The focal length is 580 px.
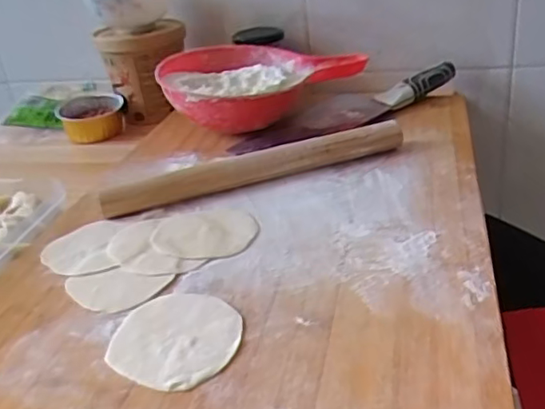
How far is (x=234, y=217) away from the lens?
473 millimetres

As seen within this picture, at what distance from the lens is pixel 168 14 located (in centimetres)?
73.8

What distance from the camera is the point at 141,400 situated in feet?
1.021

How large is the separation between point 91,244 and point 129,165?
153 millimetres

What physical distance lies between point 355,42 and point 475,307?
1.793ft

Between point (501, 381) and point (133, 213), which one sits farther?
point (133, 213)

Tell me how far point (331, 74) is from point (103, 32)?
29.0cm

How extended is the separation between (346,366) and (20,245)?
0.291m

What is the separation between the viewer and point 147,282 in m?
0.405

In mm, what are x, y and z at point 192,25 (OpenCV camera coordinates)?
(-110, -248, 795)

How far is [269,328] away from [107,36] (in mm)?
489

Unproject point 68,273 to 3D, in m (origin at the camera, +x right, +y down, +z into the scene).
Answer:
(-0.151, 0.051, 0.426)

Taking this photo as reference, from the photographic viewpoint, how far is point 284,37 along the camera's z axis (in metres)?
0.732

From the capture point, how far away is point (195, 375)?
321 mm

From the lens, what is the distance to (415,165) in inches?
20.66

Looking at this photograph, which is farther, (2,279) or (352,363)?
(2,279)

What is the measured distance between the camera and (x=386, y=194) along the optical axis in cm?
48.0

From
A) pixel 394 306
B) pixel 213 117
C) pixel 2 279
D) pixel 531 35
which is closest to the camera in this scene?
pixel 394 306

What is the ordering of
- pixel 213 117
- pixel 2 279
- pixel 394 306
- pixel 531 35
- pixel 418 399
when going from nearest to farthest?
pixel 418 399 < pixel 394 306 < pixel 2 279 < pixel 213 117 < pixel 531 35

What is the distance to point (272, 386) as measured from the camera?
31.0 cm

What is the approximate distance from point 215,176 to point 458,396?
0.282m

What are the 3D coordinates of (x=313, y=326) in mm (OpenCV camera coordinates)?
(25, 74, 351)

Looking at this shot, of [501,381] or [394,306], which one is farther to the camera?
[394,306]
